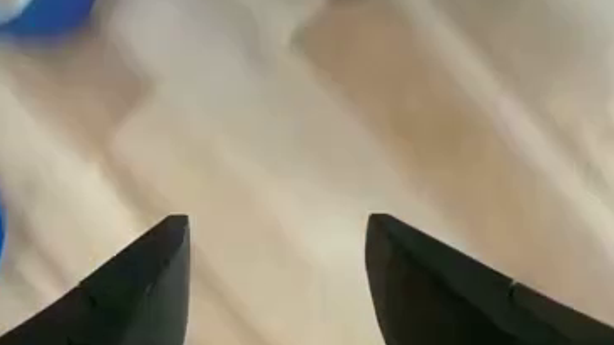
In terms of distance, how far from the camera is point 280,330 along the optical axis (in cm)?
20.5

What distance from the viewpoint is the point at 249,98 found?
191 mm

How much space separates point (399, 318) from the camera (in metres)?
0.09

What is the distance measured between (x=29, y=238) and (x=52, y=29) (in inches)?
3.27

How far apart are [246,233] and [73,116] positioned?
0.08 m

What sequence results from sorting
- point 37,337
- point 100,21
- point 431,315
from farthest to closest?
point 100,21 → point 431,315 → point 37,337

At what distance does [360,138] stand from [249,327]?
81mm

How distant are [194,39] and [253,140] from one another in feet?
0.14

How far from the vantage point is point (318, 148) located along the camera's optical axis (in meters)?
0.19

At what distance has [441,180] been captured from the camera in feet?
0.64

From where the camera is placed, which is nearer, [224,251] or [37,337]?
[37,337]

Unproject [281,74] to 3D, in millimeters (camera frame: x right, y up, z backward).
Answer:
(-9, 34, -189)

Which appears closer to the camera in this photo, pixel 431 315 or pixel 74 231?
pixel 431 315

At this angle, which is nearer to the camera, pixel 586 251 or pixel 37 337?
pixel 37 337

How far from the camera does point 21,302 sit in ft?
0.68

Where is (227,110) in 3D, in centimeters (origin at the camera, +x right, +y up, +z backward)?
(-2.8, 2.2, -19.2)

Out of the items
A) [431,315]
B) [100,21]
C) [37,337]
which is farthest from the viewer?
[100,21]

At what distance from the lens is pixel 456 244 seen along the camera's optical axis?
19.9 centimetres

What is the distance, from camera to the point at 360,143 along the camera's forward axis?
19.3 cm

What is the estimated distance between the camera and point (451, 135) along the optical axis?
192 millimetres

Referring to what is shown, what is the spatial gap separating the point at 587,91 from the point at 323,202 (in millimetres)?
93

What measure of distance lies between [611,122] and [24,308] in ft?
0.73

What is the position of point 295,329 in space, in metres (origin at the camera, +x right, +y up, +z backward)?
(-0.005, -0.057, -0.205)
